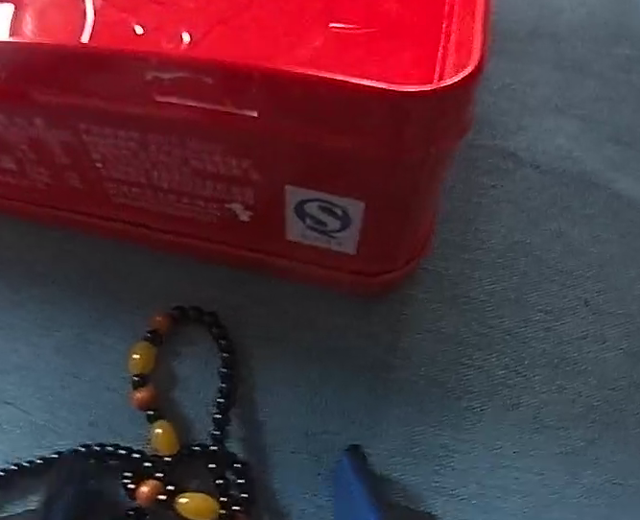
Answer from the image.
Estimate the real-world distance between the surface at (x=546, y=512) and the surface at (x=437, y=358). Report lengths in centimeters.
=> The direct distance between the surface at (x=546, y=512) and the surface at (x=437, y=358) works out to 4.4 cm.
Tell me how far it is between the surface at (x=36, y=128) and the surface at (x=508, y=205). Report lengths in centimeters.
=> The distance of the surface at (x=36, y=128) from the surface at (x=508, y=205) is about 11.5 cm.
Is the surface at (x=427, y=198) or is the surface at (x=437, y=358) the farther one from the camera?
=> Depth comparison of the surface at (x=427, y=198) and the surface at (x=437, y=358): the farther is the surface at (x=437, y=358).
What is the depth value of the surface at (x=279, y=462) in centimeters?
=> The camera sees the surface at (x=279, y=462) at a depth of 12.0 cm.
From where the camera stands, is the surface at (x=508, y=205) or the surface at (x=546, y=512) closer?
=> Of the surface at (x=508, y=205) and the surface at (x=546, y=512), the shallower in depth is the surface at (x=546, y=512).
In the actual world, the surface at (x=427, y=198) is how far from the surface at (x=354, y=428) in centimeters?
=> distance from the surface at (x=427, y=198) to the surface at (x=354, y=428) is roughly 5.1 cm
